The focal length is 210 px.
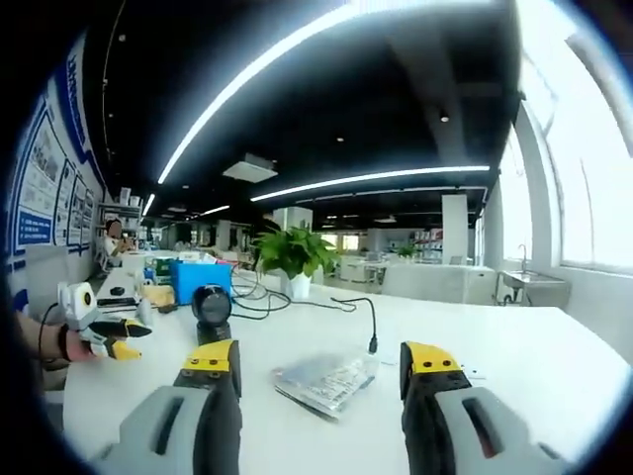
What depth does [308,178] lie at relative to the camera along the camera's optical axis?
454.8 cm

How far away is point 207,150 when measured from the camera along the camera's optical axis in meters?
3.191

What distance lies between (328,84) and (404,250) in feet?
9.933

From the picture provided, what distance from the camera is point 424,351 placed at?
0.283ft

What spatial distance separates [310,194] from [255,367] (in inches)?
197.03

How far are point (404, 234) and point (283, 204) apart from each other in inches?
127.50

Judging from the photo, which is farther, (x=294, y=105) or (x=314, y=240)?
(x=294, y=105)

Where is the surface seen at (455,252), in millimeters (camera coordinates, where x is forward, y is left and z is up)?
(4466, -3080, -197)

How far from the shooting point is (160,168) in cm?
348.6

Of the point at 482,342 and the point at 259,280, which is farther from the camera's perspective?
the point at 259,280

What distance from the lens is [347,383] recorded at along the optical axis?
0.915 ft

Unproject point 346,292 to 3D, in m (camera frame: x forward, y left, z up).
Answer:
(1.032, -0.088, -0.238)

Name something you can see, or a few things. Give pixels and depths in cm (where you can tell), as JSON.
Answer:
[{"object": "white table", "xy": [534, 366]}, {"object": "plug", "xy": [373, 343], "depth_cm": 40.8}, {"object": "stand", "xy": [211, 309], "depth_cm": 36.8}, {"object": "blue box", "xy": [198, 279], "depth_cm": 62.7}, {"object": "potted plant", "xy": [287, 259], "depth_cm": 84.6}, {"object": "sheet goods", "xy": [324, 377], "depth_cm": 29.5}]

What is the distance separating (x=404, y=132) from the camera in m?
2.631

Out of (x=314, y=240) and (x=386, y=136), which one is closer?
(x=314, y=240)

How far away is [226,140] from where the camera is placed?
2.934 meters

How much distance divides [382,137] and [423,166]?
1.183 m

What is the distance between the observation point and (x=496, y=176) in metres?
3.187
